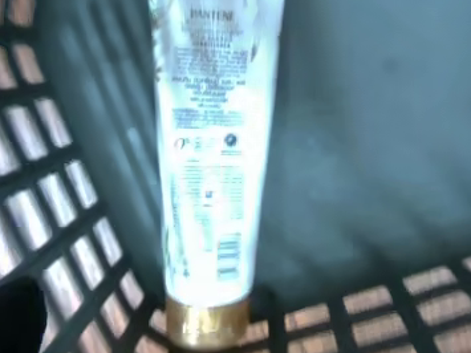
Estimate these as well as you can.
- Where in the image do you see a tube, and how far from the camera (in inches)?
- (211, 122), 8.5 inches
